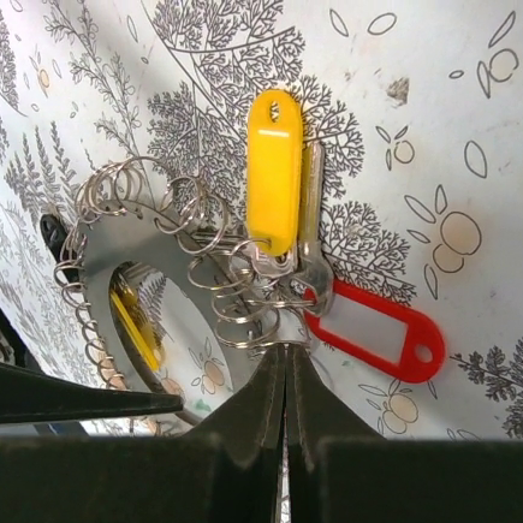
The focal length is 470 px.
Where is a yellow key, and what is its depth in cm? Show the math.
Pixel: (273, 141)
Edge pixels: (273, 255), (275, 90)
Apparent size = sqrt((275 - 273)**2 + (255 - 90)**2) = 165 px
Actual size ~ 4.8 cm
Distance from the camera = focal length * actual size / apparent size = 470 * 4.8 / 165 = 13.7 cm
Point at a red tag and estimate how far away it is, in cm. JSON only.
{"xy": [423, 333], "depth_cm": 13.1}
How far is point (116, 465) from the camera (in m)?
0.03
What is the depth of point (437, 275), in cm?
12.4
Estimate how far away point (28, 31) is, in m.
0.21
